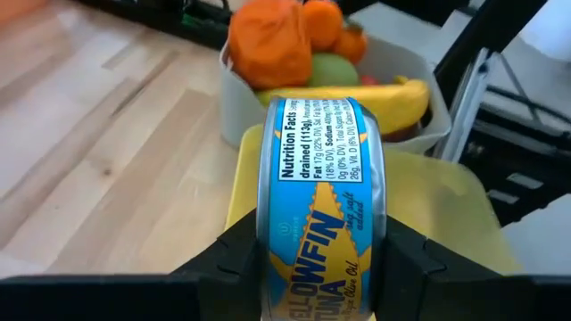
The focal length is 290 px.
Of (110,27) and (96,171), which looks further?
(110,27)

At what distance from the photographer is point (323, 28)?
242 mm

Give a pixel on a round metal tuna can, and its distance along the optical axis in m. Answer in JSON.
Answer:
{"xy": [322, 205], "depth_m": 0.075}

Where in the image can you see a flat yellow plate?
[447,214]

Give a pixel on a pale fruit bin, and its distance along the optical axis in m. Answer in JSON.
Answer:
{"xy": [241, 106], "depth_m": 0.228}

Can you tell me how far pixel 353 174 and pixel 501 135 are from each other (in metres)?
0.381

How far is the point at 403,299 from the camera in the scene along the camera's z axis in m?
0.067

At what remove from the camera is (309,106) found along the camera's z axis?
0.304 ft

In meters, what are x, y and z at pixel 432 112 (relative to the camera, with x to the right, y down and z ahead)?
(0.132, -0.046, 0.264)

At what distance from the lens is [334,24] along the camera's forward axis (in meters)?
0.247

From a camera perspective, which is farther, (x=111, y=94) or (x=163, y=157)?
(x=111, y=94)

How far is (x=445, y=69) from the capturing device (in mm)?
299

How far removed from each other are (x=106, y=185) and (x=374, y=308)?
0.218 meters

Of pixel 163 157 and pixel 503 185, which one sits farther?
pixel 503 185

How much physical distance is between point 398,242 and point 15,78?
35.4 cm

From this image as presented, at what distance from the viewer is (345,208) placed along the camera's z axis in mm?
75

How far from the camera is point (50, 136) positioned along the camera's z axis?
236 millimetres

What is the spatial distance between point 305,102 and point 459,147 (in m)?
0.226

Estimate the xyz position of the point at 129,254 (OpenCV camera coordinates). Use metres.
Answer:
(-0.108, 0.062, 0.196)

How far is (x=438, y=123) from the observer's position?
25.2cm
